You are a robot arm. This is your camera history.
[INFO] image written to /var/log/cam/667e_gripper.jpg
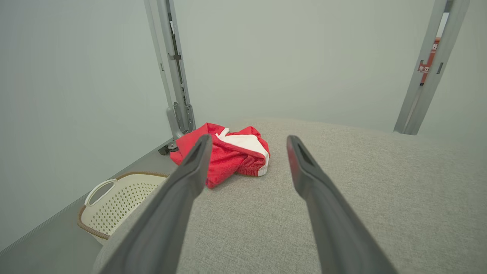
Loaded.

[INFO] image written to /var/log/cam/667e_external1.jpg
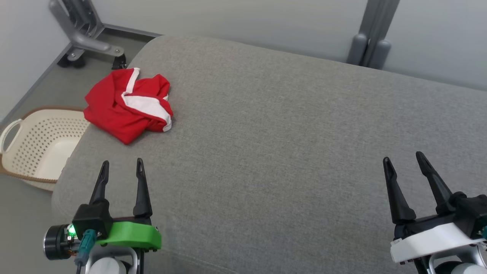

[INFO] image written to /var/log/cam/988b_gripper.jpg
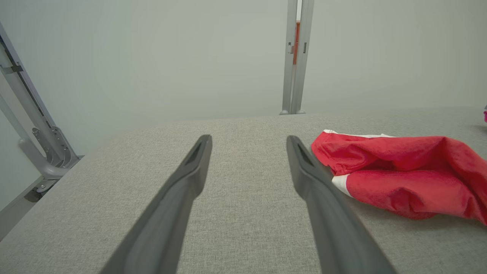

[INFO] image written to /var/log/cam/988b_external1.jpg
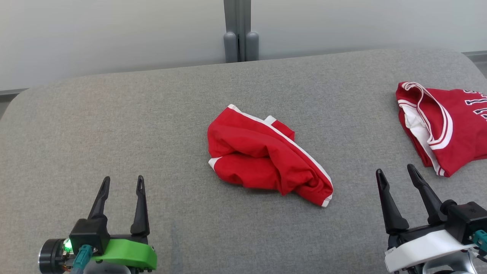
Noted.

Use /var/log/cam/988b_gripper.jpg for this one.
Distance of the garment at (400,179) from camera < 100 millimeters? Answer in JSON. {"answer": false}
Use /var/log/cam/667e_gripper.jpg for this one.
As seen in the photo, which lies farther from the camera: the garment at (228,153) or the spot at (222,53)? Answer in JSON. {"answer": "spot at (222,53)"}
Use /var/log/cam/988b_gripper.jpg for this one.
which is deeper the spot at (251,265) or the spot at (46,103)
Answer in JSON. {"answer": "spot at (46,103)"}
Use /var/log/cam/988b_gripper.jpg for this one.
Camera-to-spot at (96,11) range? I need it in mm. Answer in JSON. {"answer_mm": 563}
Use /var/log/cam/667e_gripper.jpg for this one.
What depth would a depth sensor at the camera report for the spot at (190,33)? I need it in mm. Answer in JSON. {"answer_mm": 845}
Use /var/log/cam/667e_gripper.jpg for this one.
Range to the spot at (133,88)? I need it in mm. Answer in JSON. {"answer_mm": 776}
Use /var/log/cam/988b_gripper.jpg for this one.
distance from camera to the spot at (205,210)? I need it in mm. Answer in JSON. {"answer_mm": 240}
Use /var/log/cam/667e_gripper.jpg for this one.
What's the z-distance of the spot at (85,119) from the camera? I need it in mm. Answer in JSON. {"answer_mm": 639}
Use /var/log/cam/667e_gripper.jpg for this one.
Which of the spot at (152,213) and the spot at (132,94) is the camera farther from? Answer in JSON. {"answer": "spot at (132,94)"}
